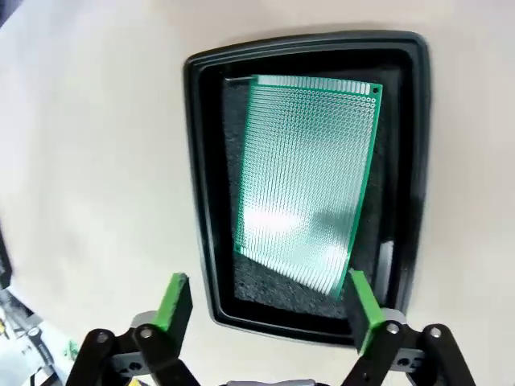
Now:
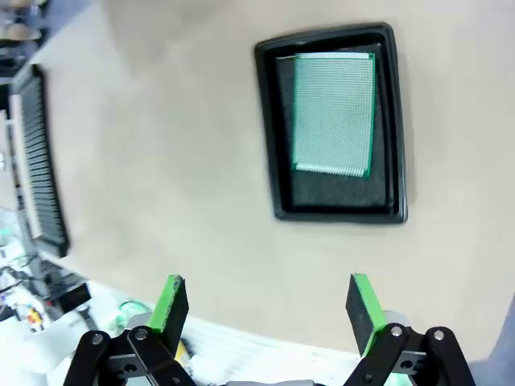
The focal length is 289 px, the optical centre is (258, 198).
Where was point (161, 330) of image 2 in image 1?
on the gripper
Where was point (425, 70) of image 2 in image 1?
[464, 121]
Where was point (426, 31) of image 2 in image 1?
[472, 55]
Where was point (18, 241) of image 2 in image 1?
out of view
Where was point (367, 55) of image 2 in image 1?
[369, 87]
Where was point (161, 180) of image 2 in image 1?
[83, 231]
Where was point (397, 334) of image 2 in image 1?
on the gripper
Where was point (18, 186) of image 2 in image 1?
out of view
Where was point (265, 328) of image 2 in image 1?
out of view
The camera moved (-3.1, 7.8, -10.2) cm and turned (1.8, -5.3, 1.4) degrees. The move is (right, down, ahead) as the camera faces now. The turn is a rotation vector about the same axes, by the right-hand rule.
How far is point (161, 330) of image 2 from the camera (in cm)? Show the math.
Same point in image 1: it moves with the camera, so can't triangulate
Depth ≈ 9.4 cm
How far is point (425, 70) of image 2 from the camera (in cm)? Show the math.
Same point in image 1: (464, 121)
Lens distortion: too large to triangulate
Depth ≈ 22.3 cm
